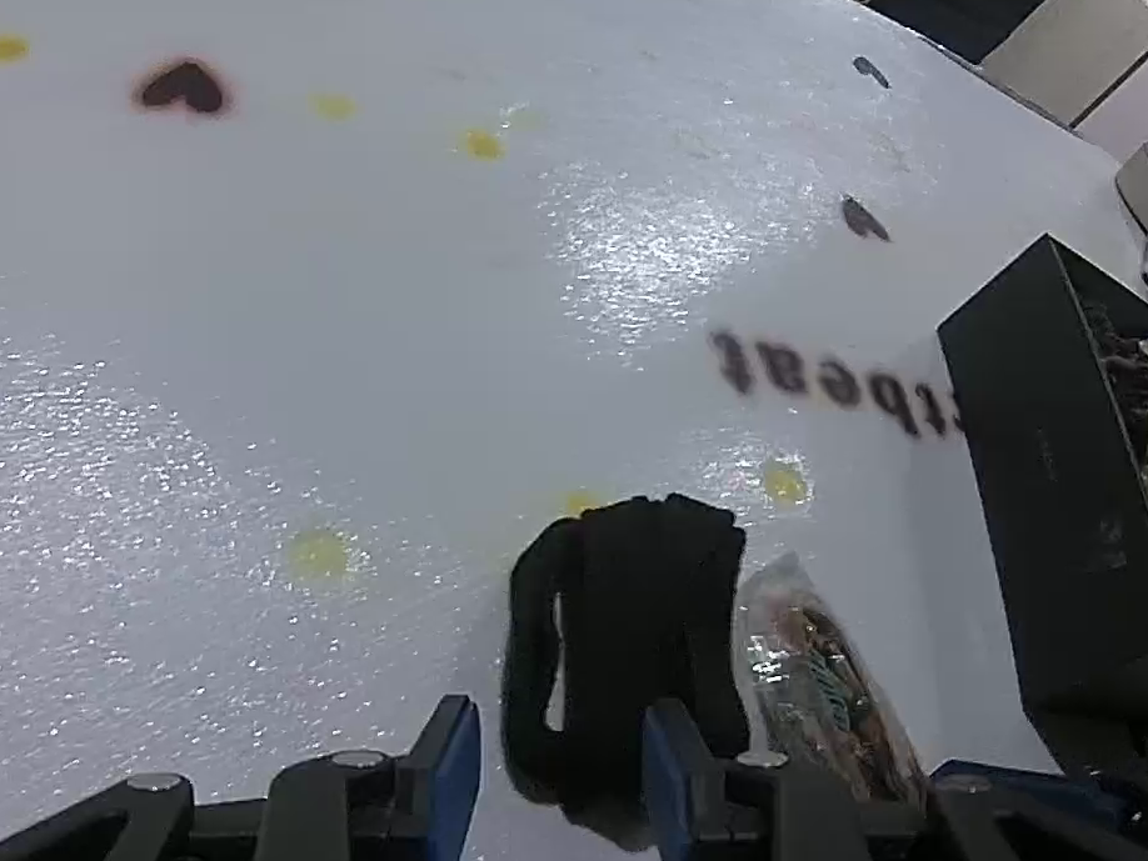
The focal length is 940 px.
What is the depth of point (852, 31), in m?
0.52
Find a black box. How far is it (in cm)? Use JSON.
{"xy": [1092, 597], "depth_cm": 28.1}
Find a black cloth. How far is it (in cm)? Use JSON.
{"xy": [640, 575], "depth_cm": 21.4}
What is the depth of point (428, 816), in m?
0.10
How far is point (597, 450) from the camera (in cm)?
25.9
